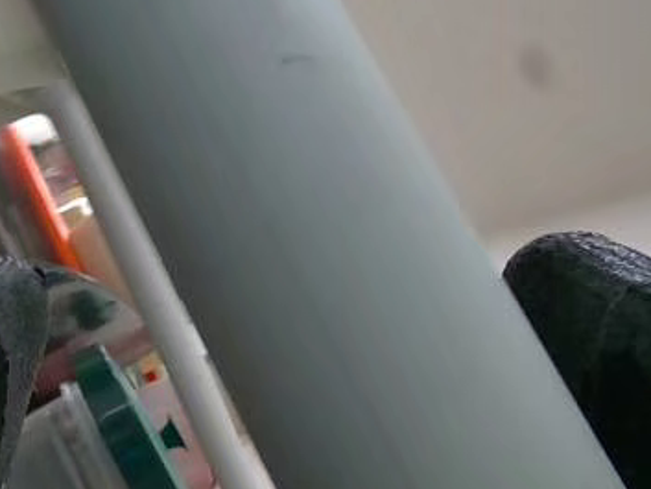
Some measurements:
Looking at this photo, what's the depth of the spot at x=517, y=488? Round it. 7 cm.
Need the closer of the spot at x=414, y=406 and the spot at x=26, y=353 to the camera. The spot at x=414, y=406.
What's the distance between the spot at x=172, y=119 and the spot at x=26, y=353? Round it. 4 cm.
